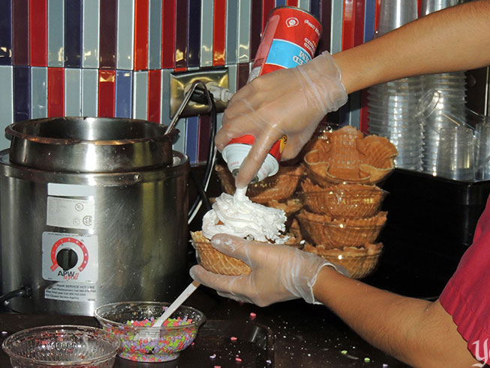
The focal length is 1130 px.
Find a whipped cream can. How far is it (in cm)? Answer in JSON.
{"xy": [271, 57], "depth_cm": 137.1}
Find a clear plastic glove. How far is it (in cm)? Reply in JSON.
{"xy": [265, 271], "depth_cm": 136.7}
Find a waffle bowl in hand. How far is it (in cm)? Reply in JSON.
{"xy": [221, 258], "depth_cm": 142.4}
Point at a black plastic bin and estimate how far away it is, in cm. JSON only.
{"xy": [426, 230], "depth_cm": 175.5}
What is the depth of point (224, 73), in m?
1.70
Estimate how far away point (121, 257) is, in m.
1.38
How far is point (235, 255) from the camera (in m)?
1.39
